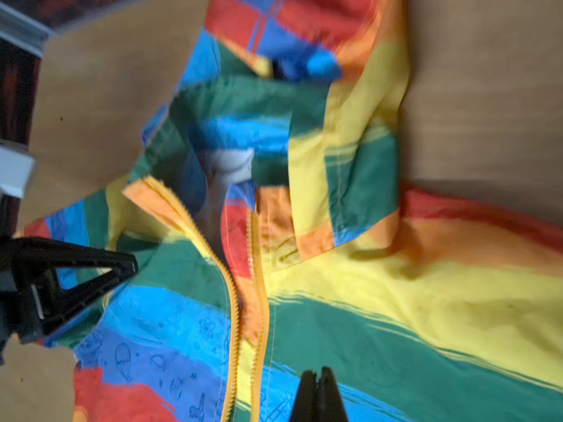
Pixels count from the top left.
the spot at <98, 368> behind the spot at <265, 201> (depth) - 12.5 centimetres.
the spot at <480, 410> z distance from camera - 14.2 centimetres.
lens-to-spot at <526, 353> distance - 13.3 centimetres.
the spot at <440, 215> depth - 16.0 centimetres.
